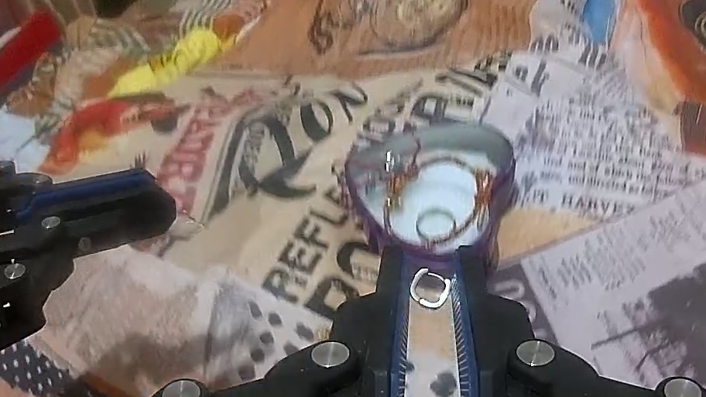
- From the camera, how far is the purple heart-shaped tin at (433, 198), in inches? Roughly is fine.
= 11
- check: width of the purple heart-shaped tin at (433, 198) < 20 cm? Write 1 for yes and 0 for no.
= 1
